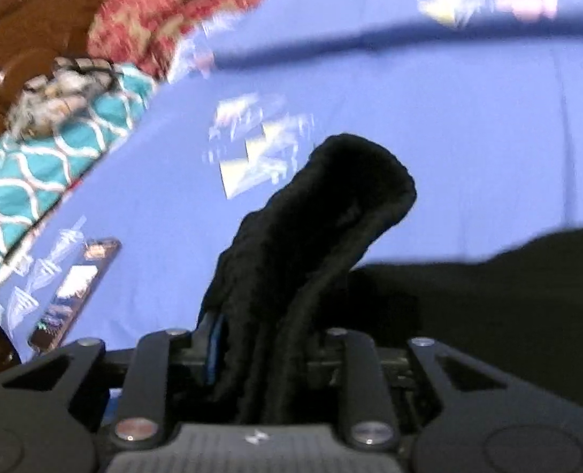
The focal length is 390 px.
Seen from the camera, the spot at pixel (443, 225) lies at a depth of 28.2 centimeters.
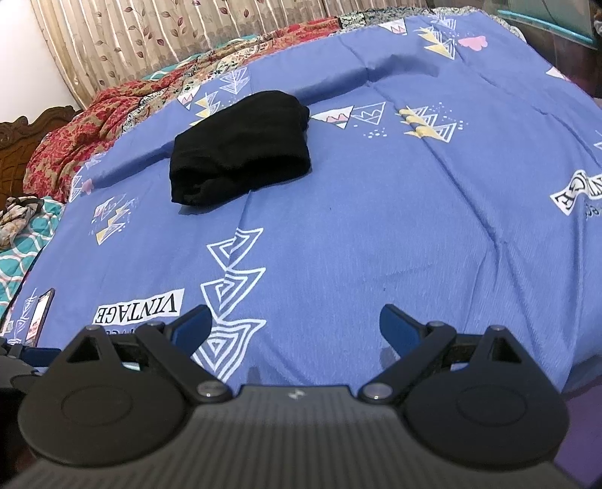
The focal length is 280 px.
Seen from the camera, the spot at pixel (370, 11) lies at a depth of 69.6 centimeters.
